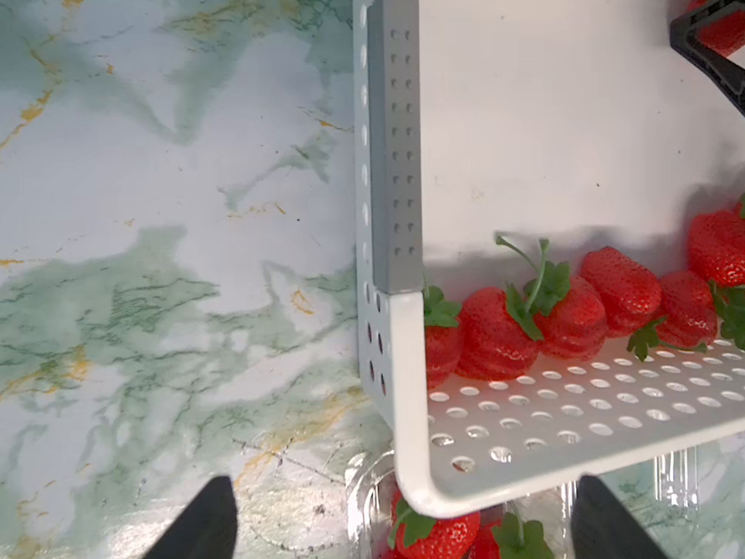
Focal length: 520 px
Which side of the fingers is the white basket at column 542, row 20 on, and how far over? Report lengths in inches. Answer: Should be 3.0 inches to the right.
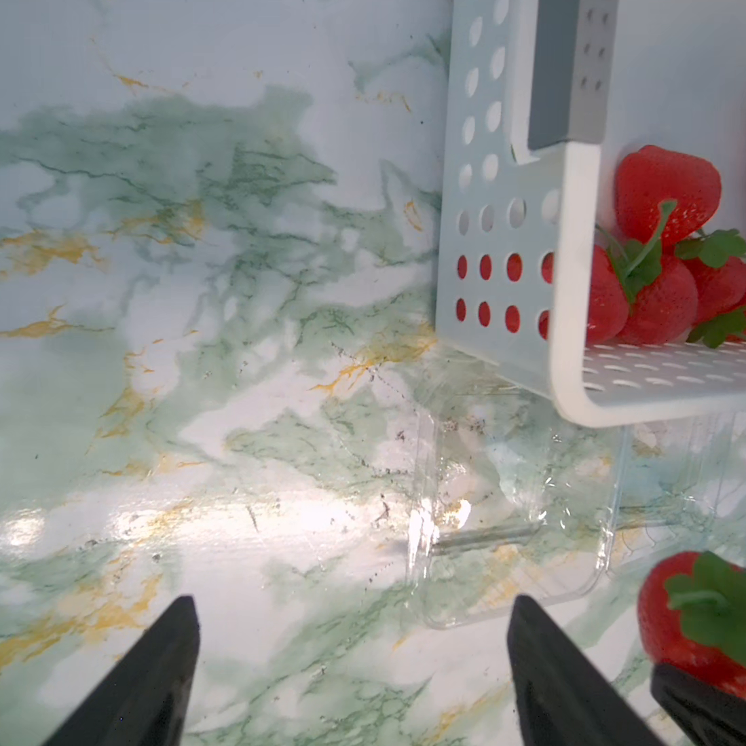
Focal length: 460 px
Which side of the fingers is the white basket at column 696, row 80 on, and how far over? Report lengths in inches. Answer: Should be 6.8 inches to the right.
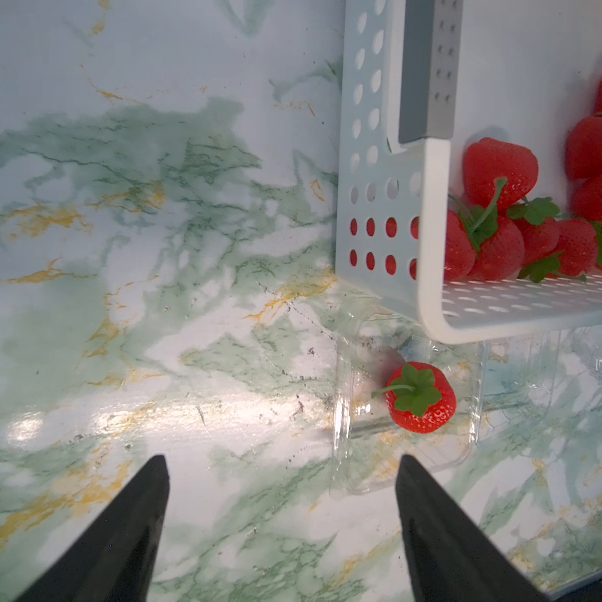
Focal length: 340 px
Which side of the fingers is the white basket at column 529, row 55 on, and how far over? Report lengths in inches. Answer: Should be 6.8 inches to the right.
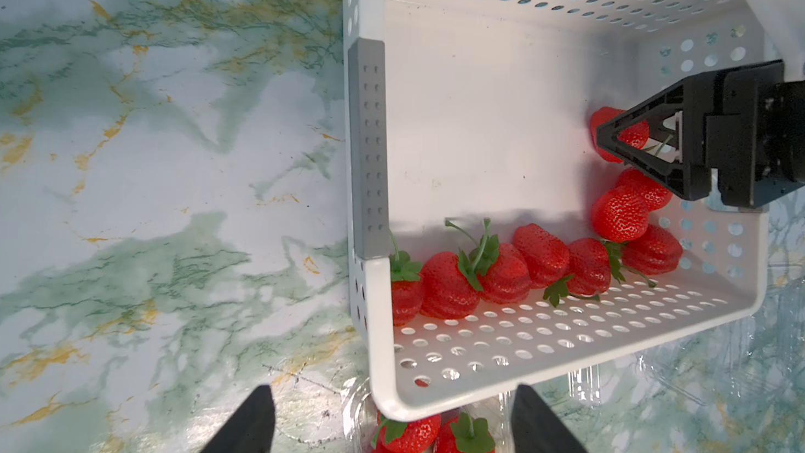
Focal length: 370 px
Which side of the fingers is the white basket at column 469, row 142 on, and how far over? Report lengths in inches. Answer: Should be 2.3 inches to the right.
